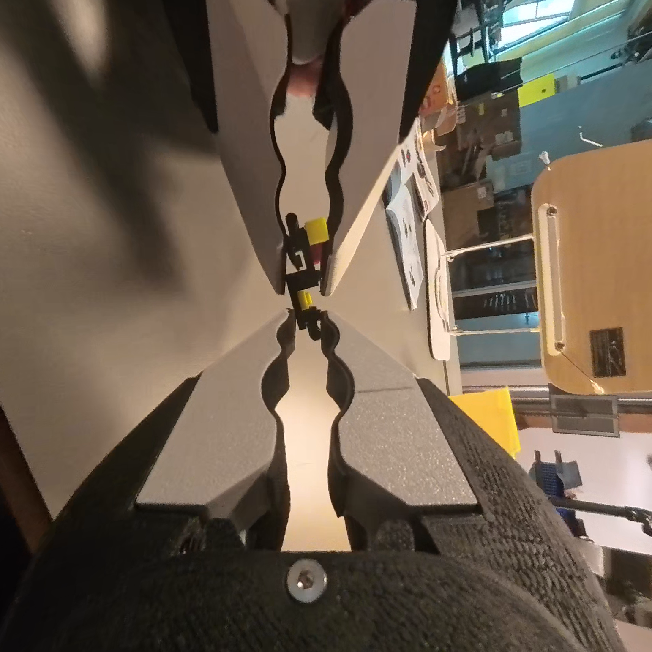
Q: Which is nearer to us in this shot, the surface at column 345, row 440 or the surface at column 114, row 363?
a) the surface at column 345, row 440 b) the surface at column 114, row 363
A: a) the surface at column 345, row 440
Q: how far apart the surface at column 138, row 326 and the surface at column 459, row 45
a) 218.5 inches b) 130.1 inches
A: a) 218.5 inches
Q: Tell me whether the surface at column 139, row 37 is closer to the camera than the surface at column 367, row 279.
a) No b) Yes
A: b) Yes
Q: Looking at this photo, what's the depth of the surface at column 459, row 45?
a) 95.9 inches b) 296.8 inches c) 168.7 inches d) 54.5 inches
A: c) 168.7 inches
